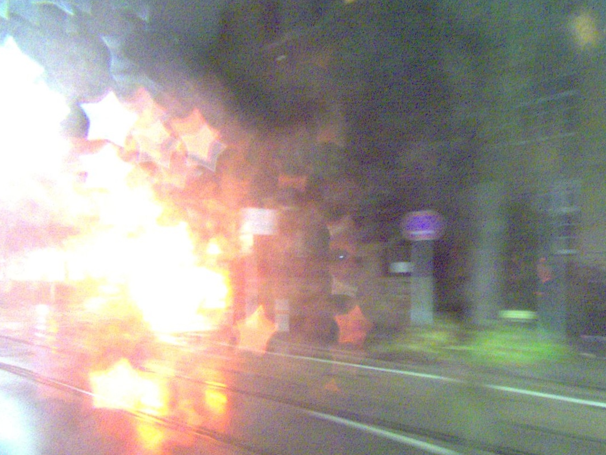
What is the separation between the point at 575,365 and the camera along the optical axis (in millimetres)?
9509

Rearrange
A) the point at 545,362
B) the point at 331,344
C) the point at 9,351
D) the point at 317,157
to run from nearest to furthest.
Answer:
the point at 545,362 < the point at 9,351 < the point at 331,344 < the point at 317,157

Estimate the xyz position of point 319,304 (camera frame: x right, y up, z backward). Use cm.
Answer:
(60, -257, -1954)

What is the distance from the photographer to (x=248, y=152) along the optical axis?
110 ft

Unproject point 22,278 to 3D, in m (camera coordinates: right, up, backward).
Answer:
(-37.92, -6.89, -83.59)

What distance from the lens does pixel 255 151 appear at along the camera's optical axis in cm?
3304

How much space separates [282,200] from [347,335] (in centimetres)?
1300

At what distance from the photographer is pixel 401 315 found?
16.8 m

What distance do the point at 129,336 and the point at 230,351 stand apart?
222 centimetres

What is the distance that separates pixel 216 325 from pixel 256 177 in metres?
20.4

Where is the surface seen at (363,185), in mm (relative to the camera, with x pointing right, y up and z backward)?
(1934, 1270, -18257)

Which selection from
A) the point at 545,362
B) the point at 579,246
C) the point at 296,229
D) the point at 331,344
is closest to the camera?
the point at 545,362

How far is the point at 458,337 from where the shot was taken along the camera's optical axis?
10.6 metres

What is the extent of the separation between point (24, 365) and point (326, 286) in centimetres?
1051

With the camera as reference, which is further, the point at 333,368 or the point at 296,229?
the point at 296,229

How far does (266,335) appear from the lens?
16062mm

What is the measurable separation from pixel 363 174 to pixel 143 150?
977 inches

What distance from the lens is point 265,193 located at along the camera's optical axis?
105 feet

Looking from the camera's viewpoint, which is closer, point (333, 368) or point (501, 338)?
point (501, 338)

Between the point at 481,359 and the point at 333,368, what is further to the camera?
the point at 333,368

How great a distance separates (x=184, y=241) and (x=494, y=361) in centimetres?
6895

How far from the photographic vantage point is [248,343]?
15.7 metres

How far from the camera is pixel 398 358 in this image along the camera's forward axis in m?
11.4
